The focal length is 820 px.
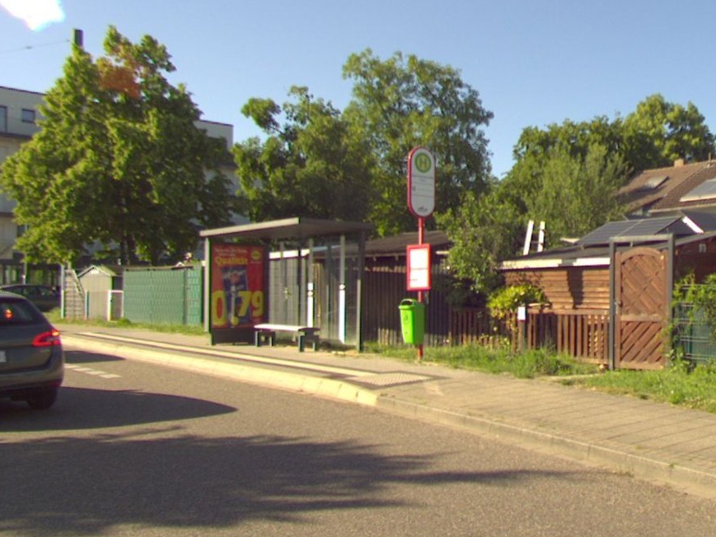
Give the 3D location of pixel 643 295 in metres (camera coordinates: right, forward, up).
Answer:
(4.37, 12.13, -0.39)

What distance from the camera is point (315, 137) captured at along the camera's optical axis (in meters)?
37.5

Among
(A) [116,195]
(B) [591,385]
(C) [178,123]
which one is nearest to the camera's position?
(B) [591,385]

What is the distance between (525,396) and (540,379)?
61.7 inches

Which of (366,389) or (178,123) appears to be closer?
(366,389)

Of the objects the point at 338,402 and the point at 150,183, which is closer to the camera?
the point at 338,402

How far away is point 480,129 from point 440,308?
2848 centimetres

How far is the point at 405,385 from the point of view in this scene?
1098 centimetres

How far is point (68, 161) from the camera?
34.0m

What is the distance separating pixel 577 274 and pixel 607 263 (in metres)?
0.87

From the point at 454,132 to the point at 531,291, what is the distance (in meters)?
28.0

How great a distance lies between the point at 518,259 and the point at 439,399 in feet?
21.9

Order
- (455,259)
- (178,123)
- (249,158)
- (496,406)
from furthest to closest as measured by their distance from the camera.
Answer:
1. (249,158)
2. (178,123)
3. (455,259)
4. (496,406)

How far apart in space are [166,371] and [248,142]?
87.9ft

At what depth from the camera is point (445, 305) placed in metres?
15.9

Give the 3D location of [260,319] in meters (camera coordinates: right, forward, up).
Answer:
(-2.04, 18.74, -1.10)

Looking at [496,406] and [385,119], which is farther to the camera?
[385,119]

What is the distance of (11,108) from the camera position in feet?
225

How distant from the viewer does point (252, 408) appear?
10627 mm

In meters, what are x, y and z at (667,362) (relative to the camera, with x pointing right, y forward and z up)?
(4.60, 11.70, -1.37)

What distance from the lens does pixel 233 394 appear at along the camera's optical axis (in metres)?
12.1

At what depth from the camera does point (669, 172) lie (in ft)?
143

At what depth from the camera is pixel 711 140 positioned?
54383 millimetres
